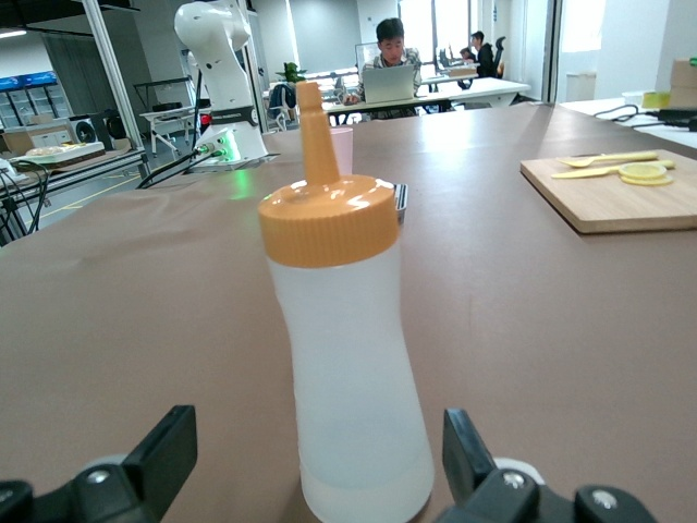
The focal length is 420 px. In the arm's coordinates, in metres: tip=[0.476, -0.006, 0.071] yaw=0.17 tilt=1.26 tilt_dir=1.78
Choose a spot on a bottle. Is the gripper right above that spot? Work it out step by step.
Bottle: pixel (330, 229)
Where the gripper would land: (342, 503)
Error right in the image ≈ 0.015 m, after correcting for the viewing angle (in raw pixels, the point is left of the landing spot)
Error up in the image ≈ 0.008 m
Image right, in the arm's axes = (cos(yaw), sin(yaw)) = (cos(0.17), sin(0.17)) = (0.986, 0.169)
Image up, in the arm's axes = (-sin(yaw), cos(yaw)) = (-0.169, 0.986)
Move = error right · image right + error up · image up = 0.015 · (0.986, 0.169) + 0.008 · (-0.169, 0.986) = (0.013, 0.010) m
New position = tip + move = (0.476, -0.006) + (0.013, 0.010) = (0.489, 0.004) m
Length of the move = √(0.013² + 0.010²) = 0.016 m
Lined up (within 0.02 m)? 0.016 < 0.02, so yes
